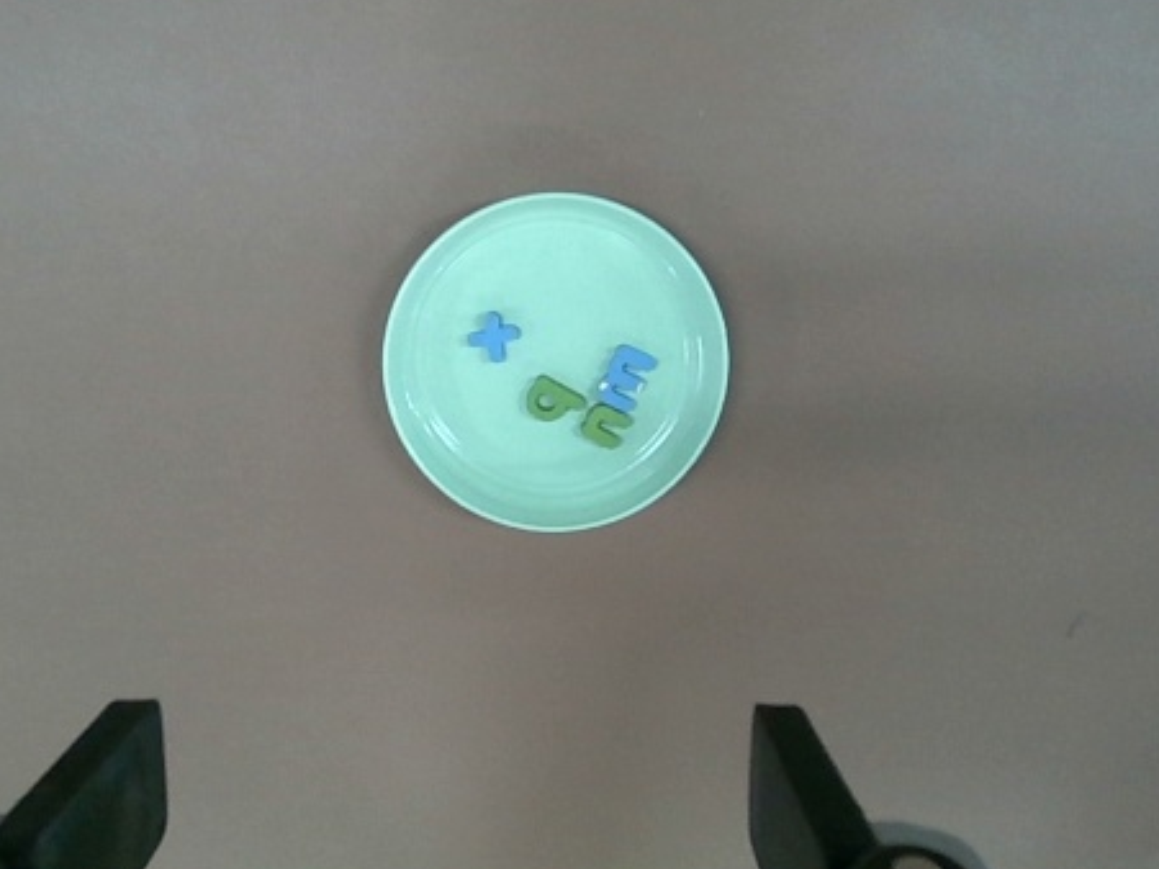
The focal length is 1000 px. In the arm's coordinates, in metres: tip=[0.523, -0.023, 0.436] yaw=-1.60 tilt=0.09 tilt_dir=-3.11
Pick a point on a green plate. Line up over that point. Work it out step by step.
Green plate: pixel (461, 451)
Spot straight below the gripper: (498, 359)
Offset right in the picture ≈ -0.024 m
Offset up in the picture ≈ -0.057 m
Picture right, in the arm's axes = (cos(yaw), sin(yaw)) = (cos(-1.60), sin(-1.60)) = (-0.029, -1.000)
Picture up, in the arm's axes = (-sin(yaw), cos(yaw)) = (1.000, -0.029)
Move = offset right · picture right + offset up · picture up = -0.024 · (-0.029, -1.000) + (-0.057) · (1.000, -0.029) = (-0.056, 0.026) m
New position = tip + move = (0.523, -0.023) + (-0.056, 0.026) = (0.467, 0.003) m
Distance to move = √((-0.056)² + 0.026²) = 0.062 m
Lined up already (within 0.02 m)? 0.062 ≥ 0.02, so no
